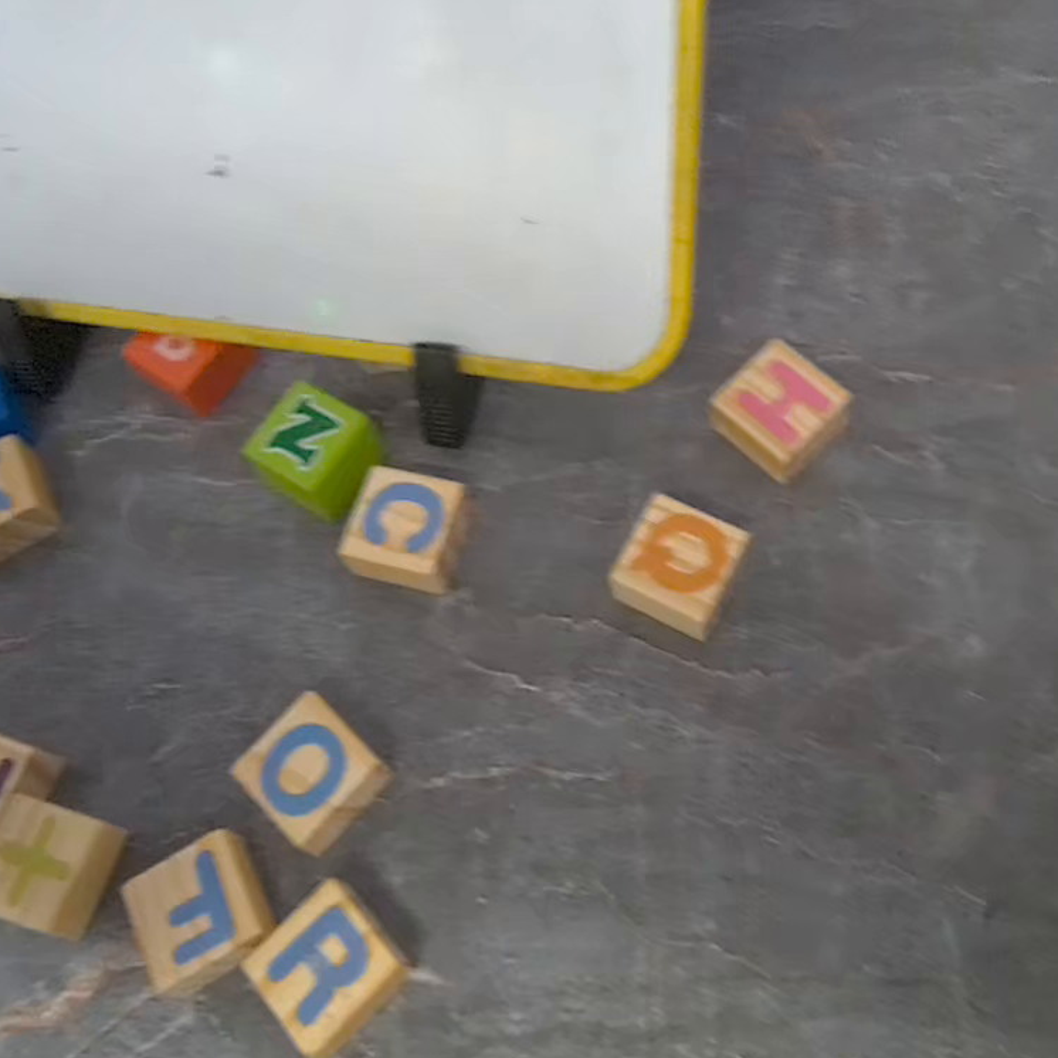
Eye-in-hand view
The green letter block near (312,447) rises 0.021 m from the table.
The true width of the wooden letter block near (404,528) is 0.034 m.
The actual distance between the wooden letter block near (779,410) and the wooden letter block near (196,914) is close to 0.208 m.
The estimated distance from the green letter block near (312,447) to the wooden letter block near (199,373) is 0.057 m.
